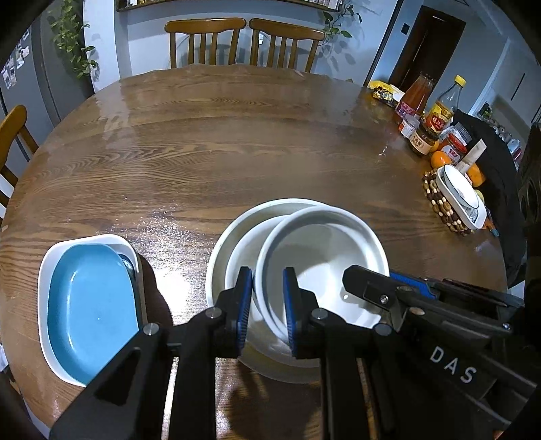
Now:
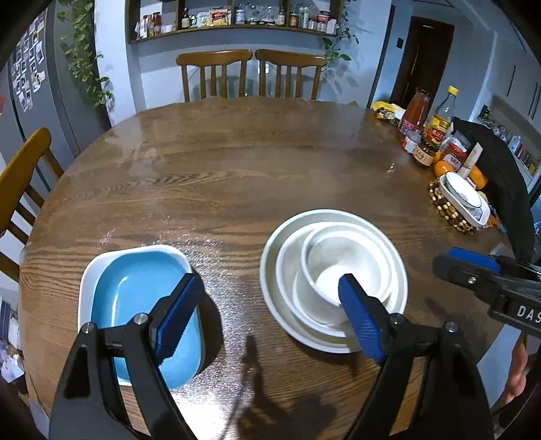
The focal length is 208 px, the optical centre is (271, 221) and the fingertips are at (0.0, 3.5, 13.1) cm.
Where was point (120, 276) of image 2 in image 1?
[72, 269]
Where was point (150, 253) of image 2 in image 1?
[96, 245]
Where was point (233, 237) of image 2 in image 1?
[193, 224]
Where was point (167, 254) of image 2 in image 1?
[109, 248]
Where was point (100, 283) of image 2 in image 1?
[55, 275]
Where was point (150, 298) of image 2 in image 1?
[97, 294]
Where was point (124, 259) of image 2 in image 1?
[75, 251]
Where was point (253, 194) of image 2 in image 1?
[225, 172]
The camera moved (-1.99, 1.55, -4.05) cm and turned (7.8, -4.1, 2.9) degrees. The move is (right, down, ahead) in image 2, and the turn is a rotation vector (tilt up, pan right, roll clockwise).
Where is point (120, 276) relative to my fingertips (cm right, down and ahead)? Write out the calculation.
Match in image 1: (72, 269)
Lens distortion: too large to triangulate
Depth by eye ≈ 18.3 cm
Right of the camera ≈ -17.1 cm
Down from the camera ≈ 6.3 cm
From the fingertips = (right, down, depth) − fingertips = (-17.1, 6.3, 18.3) − (0.0, 3.5, 13.1) = (-17.1, 2.8, 5.2) cm
Is that point where the fingertips would close? no
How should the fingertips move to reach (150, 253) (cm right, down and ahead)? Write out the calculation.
Match in image 1: (96, 245)
Lens distortion: too large to triangulate
Depth by eye ≈ 18.2 cm
Right of the camera ≈ -12.2 cm
Down from the camera ≈ 3.3 cm
From the fingertips = (right, down, depth) − fingertips = (-12.2, 3.3, 18.2) − (0.0, 3.5, 13.1) = (-12.2, -0.2, 5.1) cm
Is that point where the fingertips would close? no
